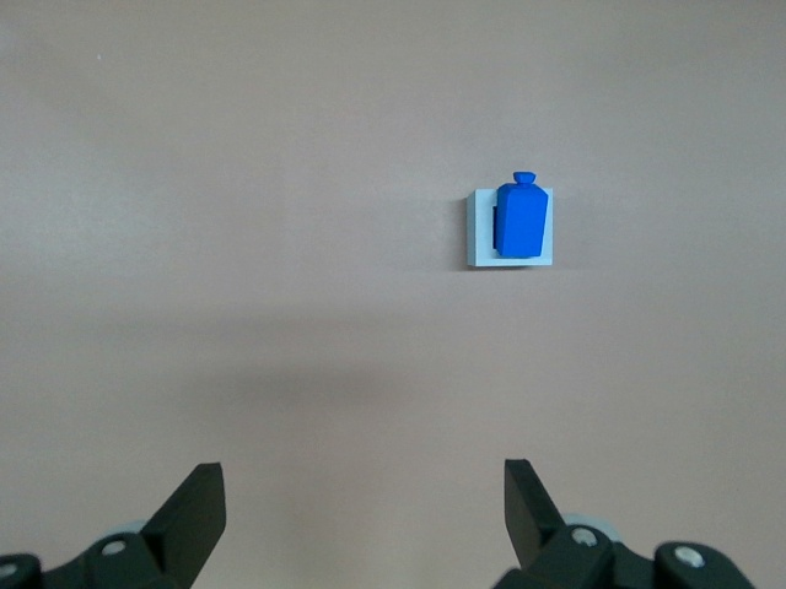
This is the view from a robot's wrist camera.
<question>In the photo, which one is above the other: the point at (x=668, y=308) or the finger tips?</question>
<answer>In the photo, the point at (x=668, y=308) is above the finger tips.</answer>
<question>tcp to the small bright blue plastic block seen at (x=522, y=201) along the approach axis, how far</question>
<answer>0.371 m in the pointing direction.</answer>
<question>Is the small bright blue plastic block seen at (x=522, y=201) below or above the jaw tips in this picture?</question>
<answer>In the picture, the small bright blue plastic block seen at (x=522, y=201) is above the jaw tips.</answer>
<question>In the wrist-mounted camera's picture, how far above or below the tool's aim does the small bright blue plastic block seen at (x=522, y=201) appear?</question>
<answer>Estimate: 0.107 m up.</answer>
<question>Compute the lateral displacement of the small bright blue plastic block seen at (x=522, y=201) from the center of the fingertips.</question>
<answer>0.141 m to the right to line up with the small bright blue plastic block seen at (x=522, y=201).</answer>
